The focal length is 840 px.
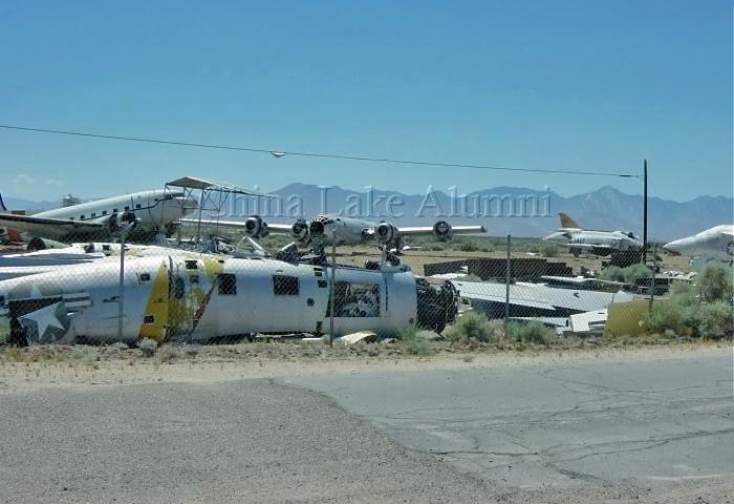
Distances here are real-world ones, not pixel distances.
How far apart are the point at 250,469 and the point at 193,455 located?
1.74ft

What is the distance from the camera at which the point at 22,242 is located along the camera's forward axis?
4097 centimetres

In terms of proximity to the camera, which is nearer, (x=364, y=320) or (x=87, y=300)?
(x=87, y=300)

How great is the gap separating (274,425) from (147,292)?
7004 millimetres

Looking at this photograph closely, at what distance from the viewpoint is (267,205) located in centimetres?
4997

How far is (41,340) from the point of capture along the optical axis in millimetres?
12805

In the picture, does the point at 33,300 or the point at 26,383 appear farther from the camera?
the point at 33,300

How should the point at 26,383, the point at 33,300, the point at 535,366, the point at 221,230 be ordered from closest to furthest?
the point at 26,383 < the point at 535,366 < the point at 33,300 < the point at 221,230

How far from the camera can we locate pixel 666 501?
18.8ft

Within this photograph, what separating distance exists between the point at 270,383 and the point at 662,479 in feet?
14.3

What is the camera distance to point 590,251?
6378 centimetres

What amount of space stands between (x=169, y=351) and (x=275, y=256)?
515 centimetres

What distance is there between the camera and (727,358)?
12.2 m

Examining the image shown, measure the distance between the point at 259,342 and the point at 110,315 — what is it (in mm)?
2473

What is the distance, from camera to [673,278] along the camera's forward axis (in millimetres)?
26531

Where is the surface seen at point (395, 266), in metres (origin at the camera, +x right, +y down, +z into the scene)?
(0.57, 0.28, 16.52)

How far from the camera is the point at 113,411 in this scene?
24.4 feet

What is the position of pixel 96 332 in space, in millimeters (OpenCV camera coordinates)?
(-4257, 1265, 13180)

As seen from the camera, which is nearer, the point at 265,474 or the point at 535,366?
the point at 265,474

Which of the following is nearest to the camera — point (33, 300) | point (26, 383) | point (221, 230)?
point (26, 383)

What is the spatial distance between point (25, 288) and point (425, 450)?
348 inches

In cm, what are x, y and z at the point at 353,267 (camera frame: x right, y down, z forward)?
(-26, 30, 1644)

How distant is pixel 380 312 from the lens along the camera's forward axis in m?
15.8
